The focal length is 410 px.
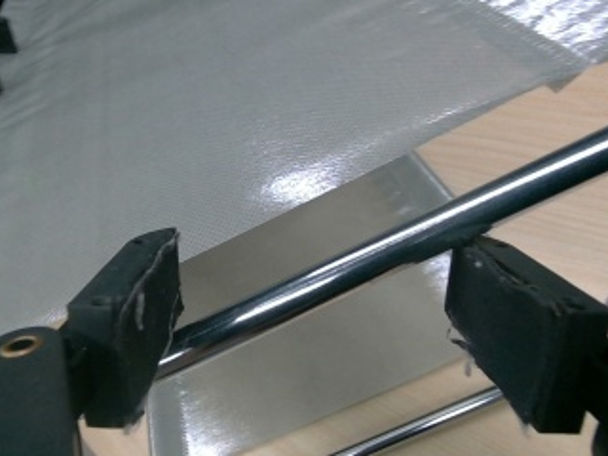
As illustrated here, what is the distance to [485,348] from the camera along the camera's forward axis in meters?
0.08

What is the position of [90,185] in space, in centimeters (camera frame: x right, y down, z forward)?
(-9.9, -2.0, 18.4)

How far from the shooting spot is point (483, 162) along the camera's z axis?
0.34 m

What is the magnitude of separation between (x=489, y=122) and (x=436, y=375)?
224 millimetres

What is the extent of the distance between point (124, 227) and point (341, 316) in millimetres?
177

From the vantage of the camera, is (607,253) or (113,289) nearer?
(113,289)

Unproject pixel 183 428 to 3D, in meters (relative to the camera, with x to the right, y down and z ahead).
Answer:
(-0.084, 0.139, 0.281)

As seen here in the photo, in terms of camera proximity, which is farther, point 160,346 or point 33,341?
point 160,346

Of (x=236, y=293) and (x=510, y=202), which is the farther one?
(x=236, y=293)

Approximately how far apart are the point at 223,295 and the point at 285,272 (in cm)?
5.5

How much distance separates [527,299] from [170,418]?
0.927ft

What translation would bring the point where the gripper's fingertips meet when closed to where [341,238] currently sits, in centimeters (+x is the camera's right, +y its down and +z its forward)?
(2.8, 0.2, 22.0)

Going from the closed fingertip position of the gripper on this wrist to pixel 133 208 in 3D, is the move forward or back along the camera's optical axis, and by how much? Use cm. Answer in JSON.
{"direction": "forward", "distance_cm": 5.4}

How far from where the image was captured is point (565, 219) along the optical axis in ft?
0.96

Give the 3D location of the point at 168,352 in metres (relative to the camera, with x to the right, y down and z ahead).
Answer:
(-0.029, 0.027, 0.087)

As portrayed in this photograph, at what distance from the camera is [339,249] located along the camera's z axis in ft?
1.07

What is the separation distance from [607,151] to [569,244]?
22.6 centimetres

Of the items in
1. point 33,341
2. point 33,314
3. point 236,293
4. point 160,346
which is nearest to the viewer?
point 33,341

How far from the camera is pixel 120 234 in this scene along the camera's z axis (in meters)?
0.16

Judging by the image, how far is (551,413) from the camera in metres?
0.07

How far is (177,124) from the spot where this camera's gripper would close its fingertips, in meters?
0.12

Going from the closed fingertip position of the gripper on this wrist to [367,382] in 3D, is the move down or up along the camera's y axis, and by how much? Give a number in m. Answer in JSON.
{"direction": "down", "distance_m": 0.092}

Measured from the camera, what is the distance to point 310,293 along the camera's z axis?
8.9 cm

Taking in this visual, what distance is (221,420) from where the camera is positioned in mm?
277

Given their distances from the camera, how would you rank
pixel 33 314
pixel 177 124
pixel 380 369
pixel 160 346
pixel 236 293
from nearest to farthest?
pixel 160 346, pixel 33 314, pixel 177 124, pixel 380 369, pixel 236 293

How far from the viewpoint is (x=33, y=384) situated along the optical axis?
0.05m
